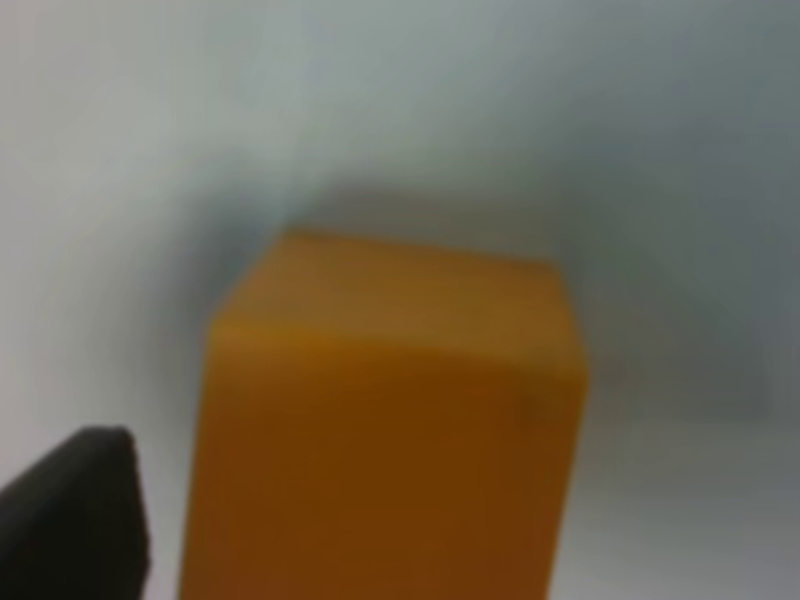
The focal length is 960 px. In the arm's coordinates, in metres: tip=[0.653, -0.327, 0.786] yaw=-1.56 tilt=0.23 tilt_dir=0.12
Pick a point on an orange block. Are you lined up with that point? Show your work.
Orange block: at (403, 358)
Going straight down, the gripper lands at: (461, 423)
Offset right in the image ≈ -0.007 m
Offset up in the image ≈ 0.021 m
Image right, in the arm's axes = (cos(yaw), sin(yaw)) = (cos(-1.56), sin(-1.56)) = (0.011, -1.000)
Image up, in the arm's axes = (-sin(yaw), cos(yaw)) = (1.000, 0.011)
Move = offset right × image right + offset up × image up = -0.007 × (0.011, -1.000) + 0.021 × (1.000, 0.011) = (0.021, 0.007) m
New position = tip + move = (0.653, -0.327) + (0.021, 0.007) = (0.674, -0.320) m
Distance to move = √(0.021² + 0.007²) = 0.022 m
Lined up (within 0.02 m)? 0.022 ≥ 0.02, so no
